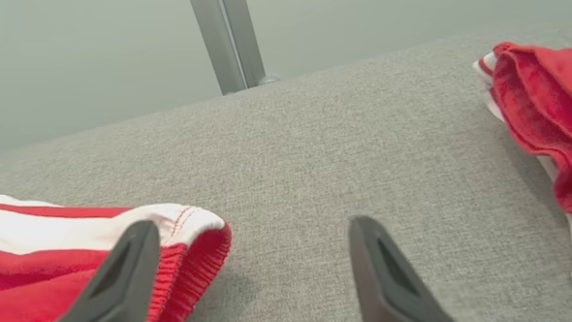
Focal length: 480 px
> For this photo, is the surface at (229,16) or the surface at (71,185) closer to the camera?
the surface at (71,185)
> Guess how far the surface at (71,271) is from the lens. Round it.
roughly 20 cm
> Which has the lower depth value, the surface at (524,222) or the surface at (255,102)?
the surface at (524,222)
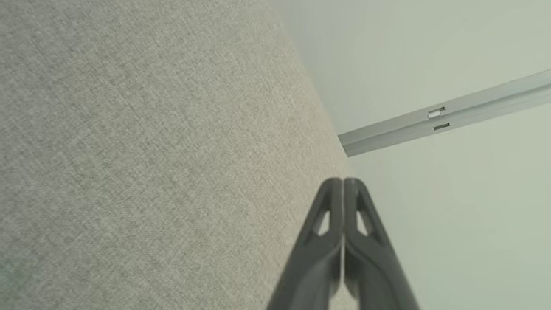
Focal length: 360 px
> For this photo, is the surface at (55,112) or the surface at (386,156) closer to the camera?
the surface at (55,112)
> Guess how far the surface at (75,20) is from the lens. Round it.
roughly 18 cm
> Which has the lower depth value, the surface at (513,224) or the surface at (14,271)?
the surface at (14,271)
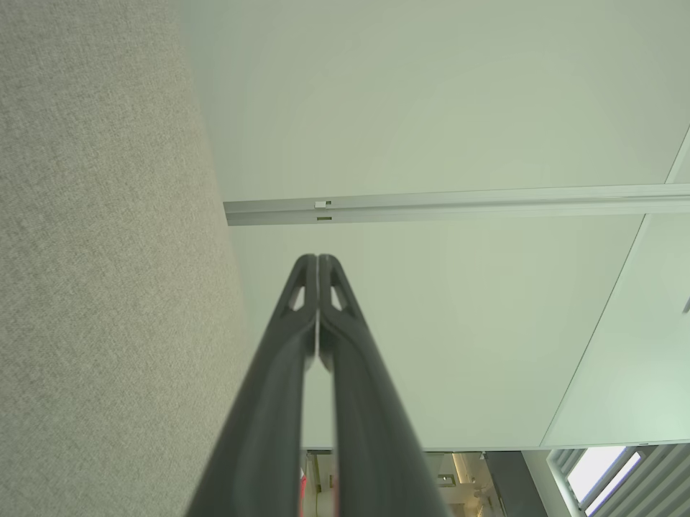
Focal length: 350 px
> For this photo, is the surface at (231,361) or the surface at (445,232) closer to the camera?
the surface at (231,361)
> Guess how far the surface at (464,424) is from the lens. Round it.
roughly 117 cm
> Which has the lower depth value, the surface at (22,166) or the surface at (599,31)?
the surface at (22,166)
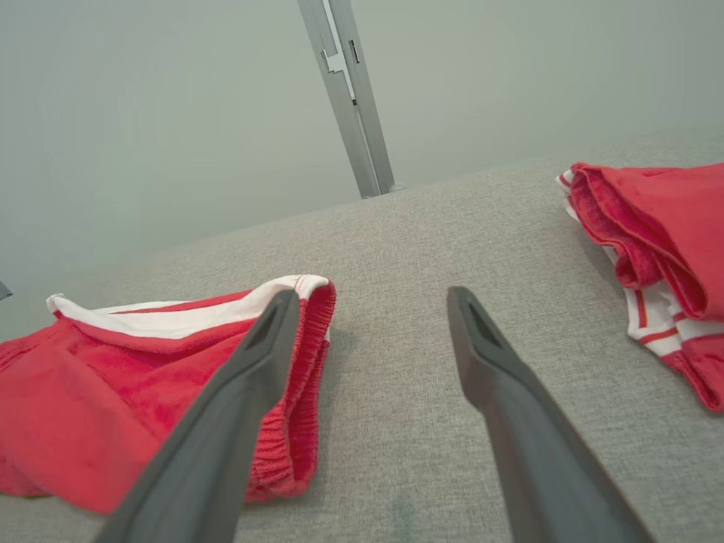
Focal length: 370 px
> Guess how far the surface at (595,137) is from the lens. Round it.
roughly 67 cm
> Which has the lower depth value, the surface at (683,372) or the surface at (255,141)?
the surface at (683,372)
